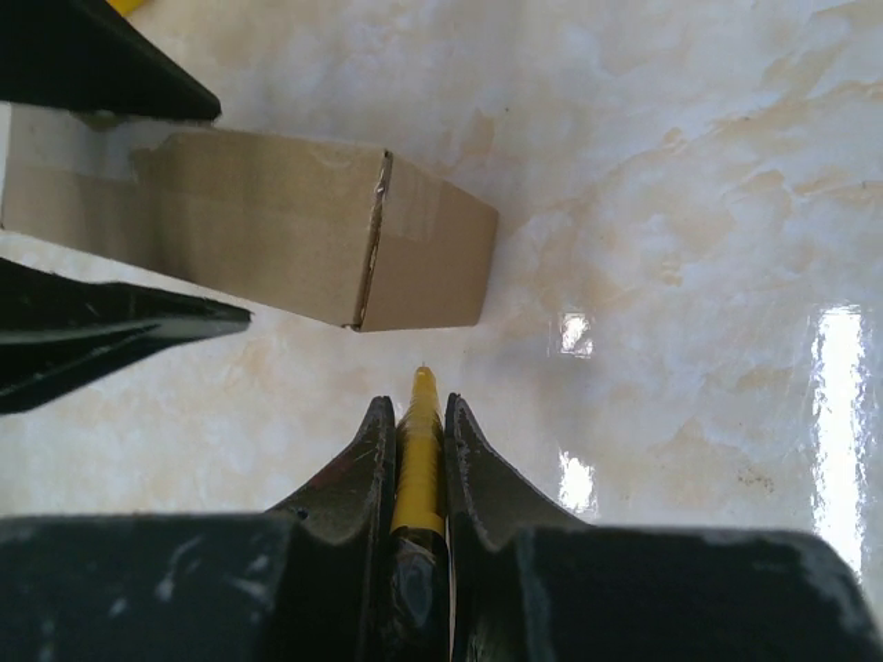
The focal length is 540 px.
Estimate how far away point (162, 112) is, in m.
0.21
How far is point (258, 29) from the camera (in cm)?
28.0
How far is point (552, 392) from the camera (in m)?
0.22
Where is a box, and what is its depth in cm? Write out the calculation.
Location: (335, 233)
Endpoints: (235, 294), (259, 134)
Span in the image = sqrt((259 - 235)^2 + (294 - 134)^2) = 162 px
True span: about 4.9 cm
Distance = focal length * true span / span in the image = 540 * 4.9 / 162 = 16.3 cm
